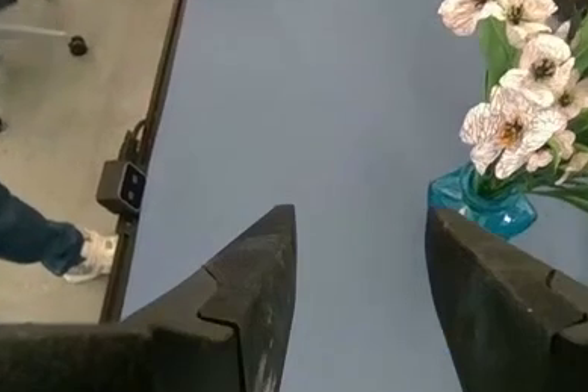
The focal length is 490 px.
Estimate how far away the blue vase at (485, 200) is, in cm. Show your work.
Actual span ≈ 8.5 cm
Edges: (435, 179), (534, 221)
Apparent span = √((534 − 435)² + (221 − 179)²) = 108 px
Depth = focal length × actual span ÷ apparent span = 490 × 8.5 ÷ 108 = 38.6 cm
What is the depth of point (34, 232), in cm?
108.0
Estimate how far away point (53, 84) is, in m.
1.75
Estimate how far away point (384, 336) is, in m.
0.45
